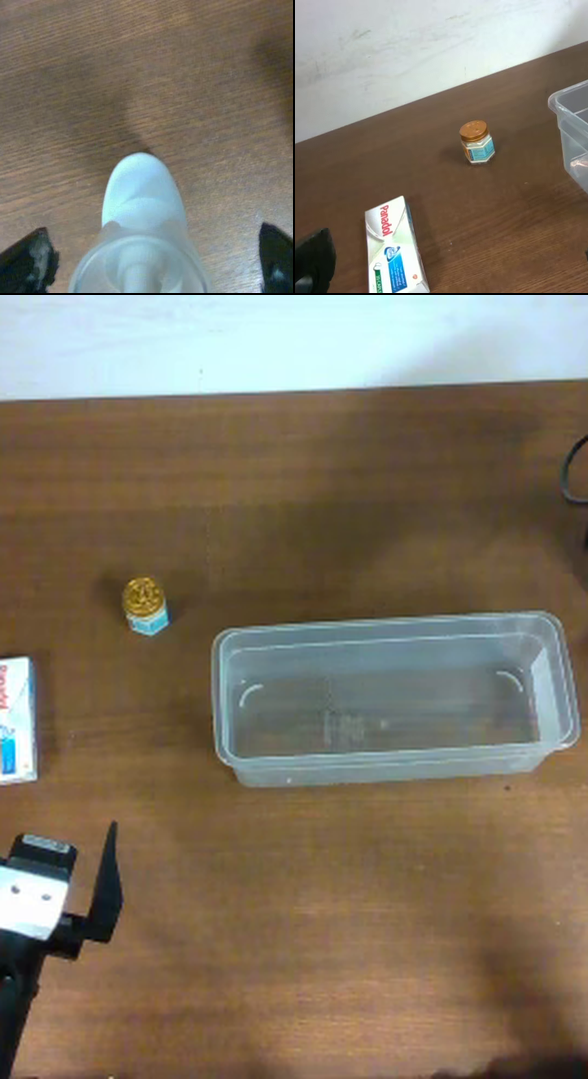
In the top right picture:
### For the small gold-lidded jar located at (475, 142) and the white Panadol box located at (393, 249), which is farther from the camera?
small gold-lidded jar

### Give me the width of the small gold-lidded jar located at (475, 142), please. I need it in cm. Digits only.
4.1

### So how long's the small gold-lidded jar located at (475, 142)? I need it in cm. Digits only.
6.2

